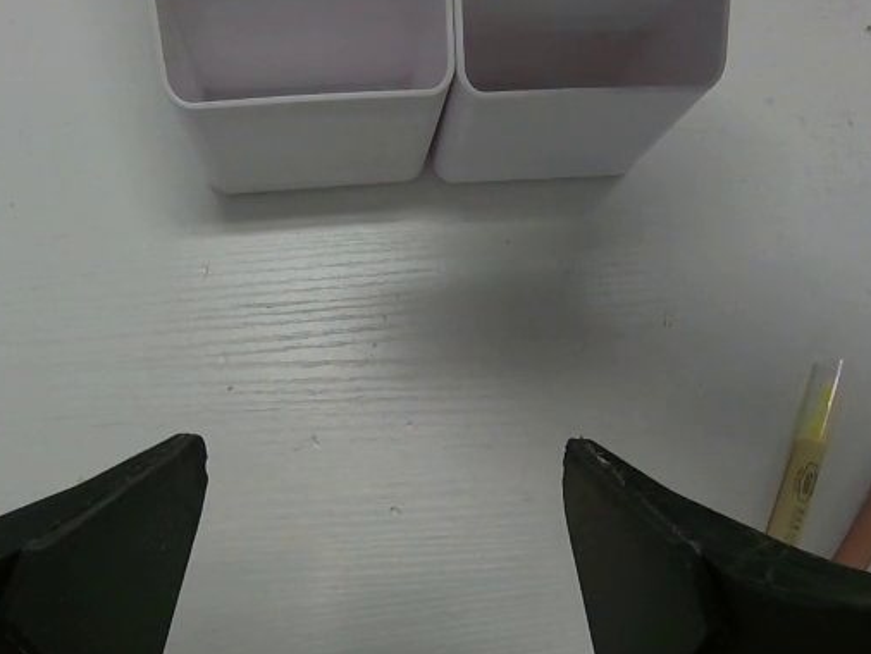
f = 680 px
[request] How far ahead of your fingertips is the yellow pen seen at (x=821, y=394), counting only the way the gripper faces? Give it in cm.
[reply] 10 cm.
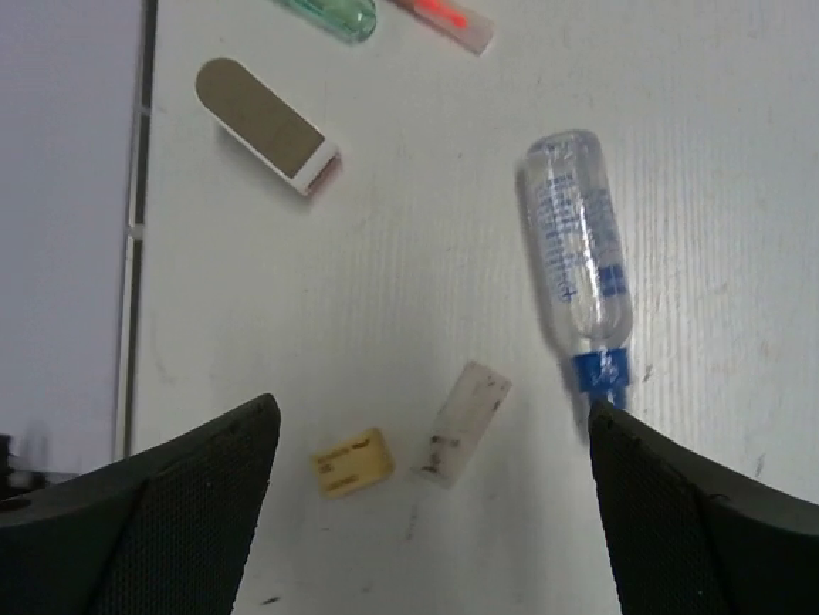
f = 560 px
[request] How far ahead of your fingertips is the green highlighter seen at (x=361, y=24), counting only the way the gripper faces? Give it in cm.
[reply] 21 cm.
